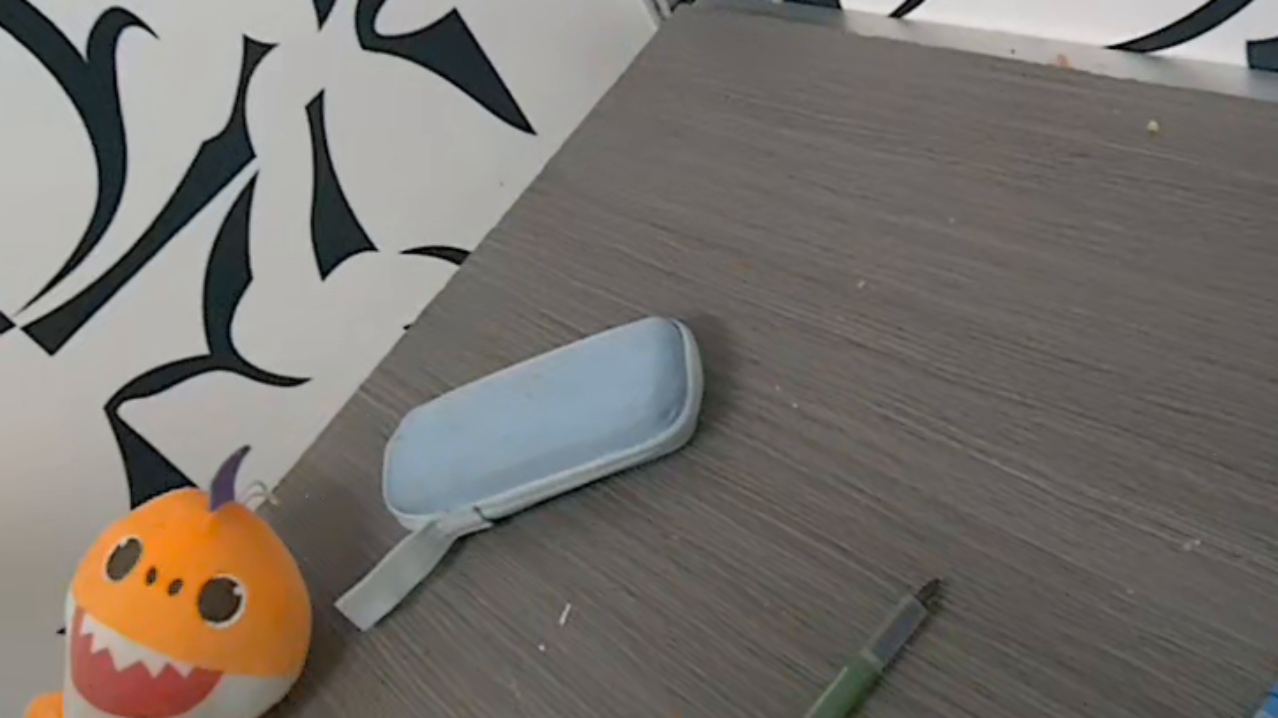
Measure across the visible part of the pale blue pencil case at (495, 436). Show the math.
Actual size ≈ 7.5 cm
Edges: (465, 384), (535, 505)
Size in the image = √((535 − 465)² + (505 − 384)²) = 140 px
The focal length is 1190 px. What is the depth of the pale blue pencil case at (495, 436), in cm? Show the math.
Distance = focal length × actual size ÷ size in the image = 1190 × 7.5 ÷ 140 = 63.8 cm
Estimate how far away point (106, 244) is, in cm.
69.5
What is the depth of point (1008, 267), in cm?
57.6
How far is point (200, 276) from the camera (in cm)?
73.5
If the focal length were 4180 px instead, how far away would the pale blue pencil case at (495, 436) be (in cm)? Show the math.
Distance = focal length × actual size ÷ size in the image = 4180 × 7.5 ÷ 140 = 223.9 cm
